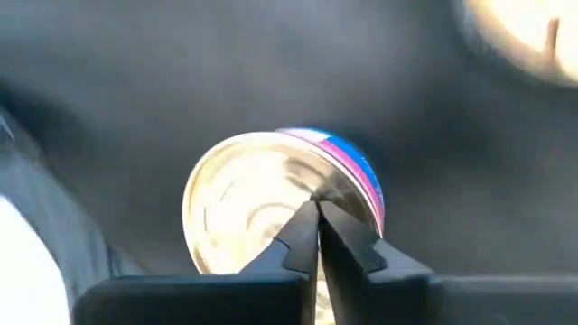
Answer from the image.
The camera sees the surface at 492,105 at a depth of 4.5 in.
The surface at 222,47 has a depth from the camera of 5.8 in.
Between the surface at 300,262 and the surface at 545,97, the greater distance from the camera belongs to the surface at 545,97.
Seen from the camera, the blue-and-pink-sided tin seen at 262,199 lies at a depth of 4.4 in.
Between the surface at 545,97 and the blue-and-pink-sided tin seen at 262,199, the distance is 4.4 in.
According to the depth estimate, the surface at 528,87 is 4.3 in from the camera.
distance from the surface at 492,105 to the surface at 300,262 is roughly 4.0 in
